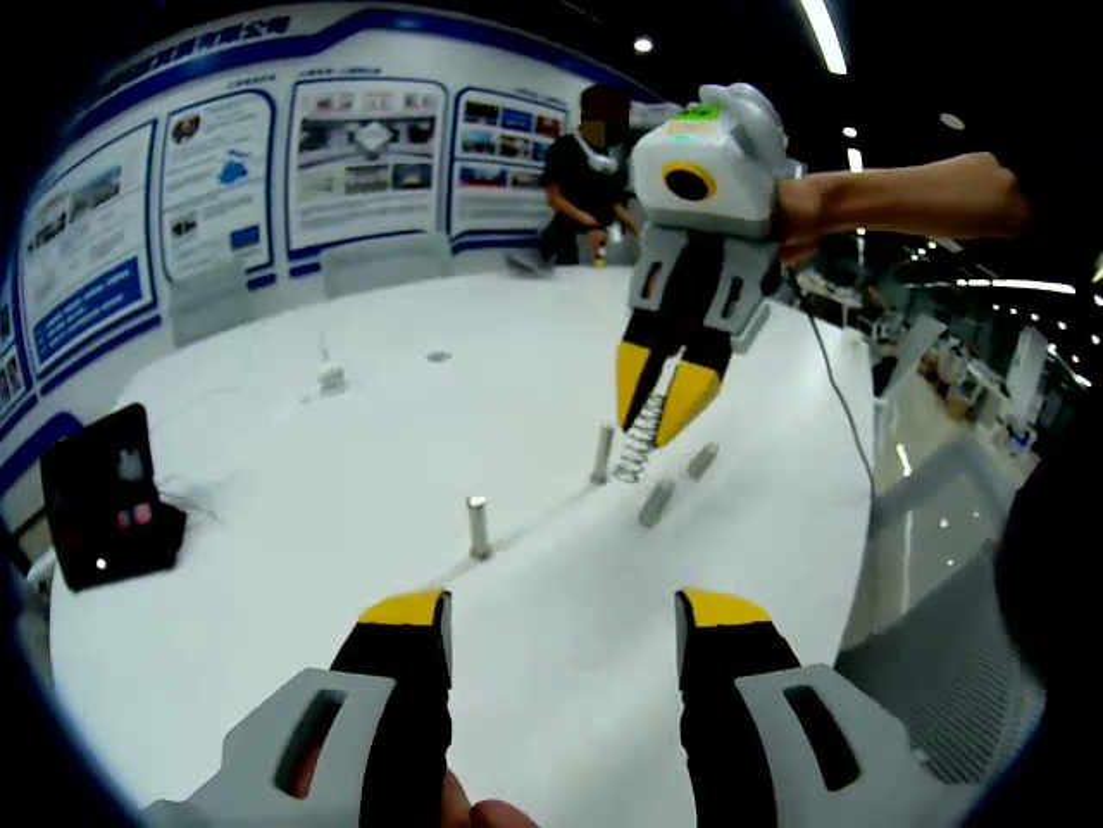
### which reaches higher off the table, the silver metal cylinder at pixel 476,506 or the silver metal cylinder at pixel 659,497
the silver metal cylinder at pixel 476,506

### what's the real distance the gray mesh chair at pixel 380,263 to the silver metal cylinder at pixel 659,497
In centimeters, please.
101.6 centimetres

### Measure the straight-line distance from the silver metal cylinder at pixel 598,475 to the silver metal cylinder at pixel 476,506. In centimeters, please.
13.8 centimetres

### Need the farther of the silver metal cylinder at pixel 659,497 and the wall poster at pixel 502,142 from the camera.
the wall poster

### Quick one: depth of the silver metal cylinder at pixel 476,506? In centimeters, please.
21.7 centimetres

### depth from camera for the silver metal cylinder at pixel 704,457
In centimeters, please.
35.8 centimetres

